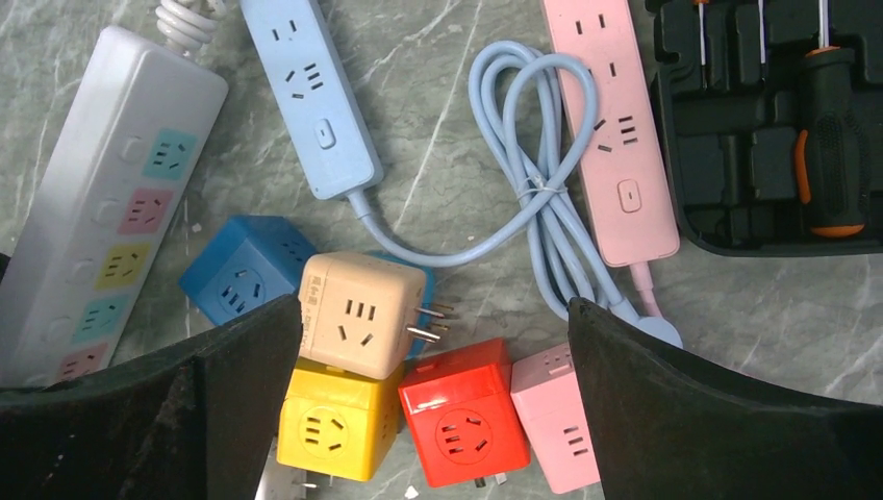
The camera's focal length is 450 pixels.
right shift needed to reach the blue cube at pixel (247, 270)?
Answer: nope
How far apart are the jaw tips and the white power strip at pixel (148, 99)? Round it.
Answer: 23 centimetres
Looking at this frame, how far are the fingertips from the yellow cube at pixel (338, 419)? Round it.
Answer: 14 centimetres
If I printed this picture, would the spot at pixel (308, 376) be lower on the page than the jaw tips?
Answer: yep
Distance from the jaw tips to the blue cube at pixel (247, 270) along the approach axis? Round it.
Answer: 7 centimetres
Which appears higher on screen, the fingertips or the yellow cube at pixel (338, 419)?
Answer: the fingertips
